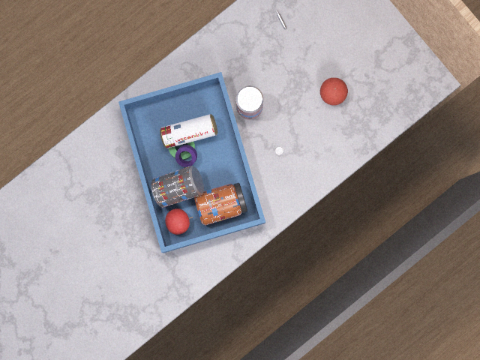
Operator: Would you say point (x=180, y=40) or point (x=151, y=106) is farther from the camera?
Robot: point (x=180, y=40)
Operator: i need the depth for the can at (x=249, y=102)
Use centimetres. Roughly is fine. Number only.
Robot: 253
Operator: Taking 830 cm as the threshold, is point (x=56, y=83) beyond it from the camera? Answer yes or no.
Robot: No
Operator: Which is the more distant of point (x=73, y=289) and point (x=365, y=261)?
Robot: point (x=365, y=261)
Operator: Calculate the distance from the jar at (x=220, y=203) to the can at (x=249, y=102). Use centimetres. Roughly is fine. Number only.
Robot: 25
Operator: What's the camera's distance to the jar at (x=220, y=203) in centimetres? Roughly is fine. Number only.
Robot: 254
